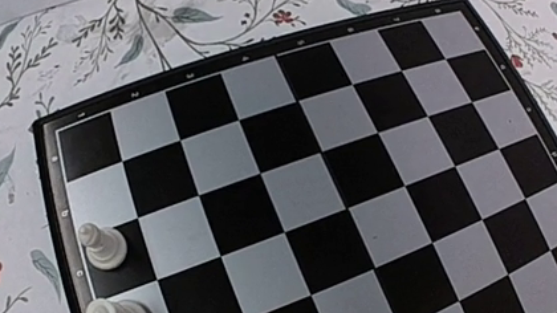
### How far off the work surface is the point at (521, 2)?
It's 0 cm up.

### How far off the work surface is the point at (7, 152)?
Its height is 0 cm.

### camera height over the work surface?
It's 22 cm up.

